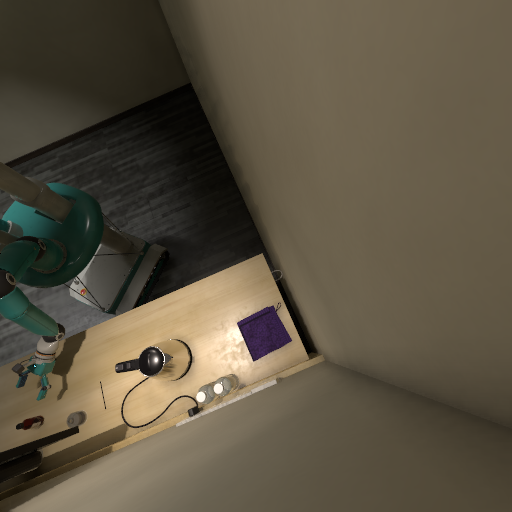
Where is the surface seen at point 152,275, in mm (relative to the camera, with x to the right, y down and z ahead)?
(-719, 136, 2011)

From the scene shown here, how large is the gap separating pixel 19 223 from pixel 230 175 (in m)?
1.361

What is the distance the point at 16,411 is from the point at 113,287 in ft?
2.675

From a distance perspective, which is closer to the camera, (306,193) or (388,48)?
(388,48)

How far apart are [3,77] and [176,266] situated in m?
1.754

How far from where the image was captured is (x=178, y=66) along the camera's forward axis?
7.809 ft

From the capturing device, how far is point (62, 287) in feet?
7.082

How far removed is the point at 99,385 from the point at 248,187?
0.985 metres

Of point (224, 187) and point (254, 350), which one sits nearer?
point (254, 350)

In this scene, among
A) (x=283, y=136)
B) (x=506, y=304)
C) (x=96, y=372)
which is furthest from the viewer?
(x=96, y=372)

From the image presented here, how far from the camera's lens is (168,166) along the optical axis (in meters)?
2.367

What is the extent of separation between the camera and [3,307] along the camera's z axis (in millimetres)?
867

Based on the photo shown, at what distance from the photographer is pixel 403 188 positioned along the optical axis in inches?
5.39

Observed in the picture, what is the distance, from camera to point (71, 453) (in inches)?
42.95

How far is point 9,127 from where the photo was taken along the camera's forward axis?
90.43 inches

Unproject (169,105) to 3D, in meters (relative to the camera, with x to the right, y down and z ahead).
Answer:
(-0.768, -1.337, 2.570)

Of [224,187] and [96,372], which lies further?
[224,187]

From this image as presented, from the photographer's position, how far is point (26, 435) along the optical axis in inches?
44.62

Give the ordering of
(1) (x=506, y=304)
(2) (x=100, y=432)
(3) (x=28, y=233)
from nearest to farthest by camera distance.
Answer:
(1) (x=506, y=304) → (2) (x=100, y=432) → (3) (x=28, y=233)

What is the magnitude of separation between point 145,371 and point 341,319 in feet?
2.536

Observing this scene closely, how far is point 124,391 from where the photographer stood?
113.4 centimetres

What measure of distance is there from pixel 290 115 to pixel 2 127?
299.7 centimetres

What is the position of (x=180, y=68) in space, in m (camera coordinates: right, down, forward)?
(-0.626, -1.556, 2.401)
